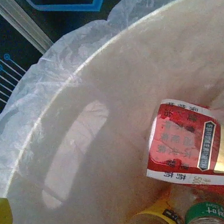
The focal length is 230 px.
1. Guess how far the red-label bottle seen at column 184, row 144 is from the lens.
A. 695 mm
B. 335 mm
C. 161 mm
D. 1443 mm
C
2. How far are the spot at pixel column 159, row 109 and the red-label bottle seen at column 184, row 144 from each other?
A. 32 mm
B. 55 mm
C. 95 mm
D. 163 mm
A
3. The spot at pixel column 142, row 123 to the spot at pixel column 152, row 4, how far?
A. 102 mm
B. 67 mm
A
4. Please tell me the depth of the spot at pixel column 93, row 31 as seen from the camera.
A. 146 mm
B. 287 mm
A
5. how far away is the spot at pixel column 159, row 109 from the camera in this shot
A. 286 mm
B. 105 mm
C. 473 mm
D. 173 mm
D
6. Let me check the distance from the spot at pixel column 93, row 31 to the spot at pixel column 114, row 50.
18 mm
7. If I drew a straight line from the spot at pixel column 38, row 207 to the spot at pixel column 194, row 217, how long would it be?
A. 54 mm
B. 83 mm
C. 36 mm
D. 127 mm
D
8. For this image, determine the depth of the spot at pixel column 152, row 4.
A. 301 mm
B. 641 mm
C. 142 mm
D. 1363 mm
C
